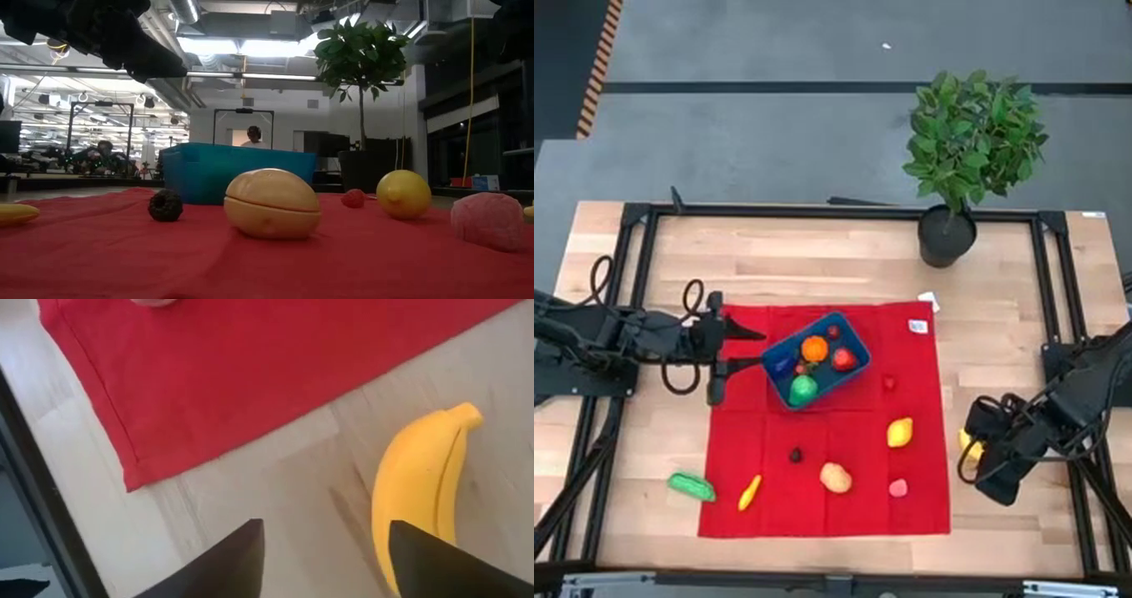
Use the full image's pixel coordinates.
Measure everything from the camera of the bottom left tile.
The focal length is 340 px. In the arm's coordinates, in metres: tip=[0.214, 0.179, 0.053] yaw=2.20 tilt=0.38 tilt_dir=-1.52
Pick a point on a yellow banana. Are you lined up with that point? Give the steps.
Yellow banana: at (418, 493)
Where the gripper would land: (363, 494)
Error right in the image ≈ 0.025 m
Error up in the image ≈ 0.008 m
Image right, in the arm's axes = (cos(yaw), sin(yaw)) = (cos(2.20), sin(2.20)) = (-0.589, 0.808)
Image up, in the arm's axes = (-sin(yaw), cos(yaw)) = (-0.808, -0.589)
Move = error right · image right + error up · image up = 0.025 · (-0.589, 0.808) + 0.008 · (-0.808, -0.589) = (-0.021, 0.015) m
New position = tip + move = (0.214, 0.179) + (-0.021, 0.015) = (0.193, 0.194) m
Length of the move = √((-0.021)² + 0.015²) = 0.026 m
Lined up (within 0.02 m)? 0.026 ≥ 0.02, so no
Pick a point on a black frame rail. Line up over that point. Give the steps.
Black frame rail: at (29, 498)
Where the gripper would land: (363, 494)
Error right in the image ≈ -0.228 m
Error up in the image ≈ -0.017 m
Image right, in the arm's axes = (cos(yaw), sin(yaw)) = (cos(2.20), sin(2.20)) = (-0.589, 0.808)
Image up, in the arm's axes = (-sin(yaw), cos(yaw)) = (-0.808, -0.589)
Move = error right · image right + error up · image up = -0.228 · (-0.589, 0.808) + (-0.017) · (-0.808, -0.589) = (0.148, -0.174) m
New position = tip + move = (0.214, 0.179) + (0.148, -0.174) = (0.362, 0.005) m
Length of the move = √(0.148² + (-0.174)²) = 0.228 m
Lined up to begin with (within 0.02 m)? 0.228 ≥ 0.02, so no
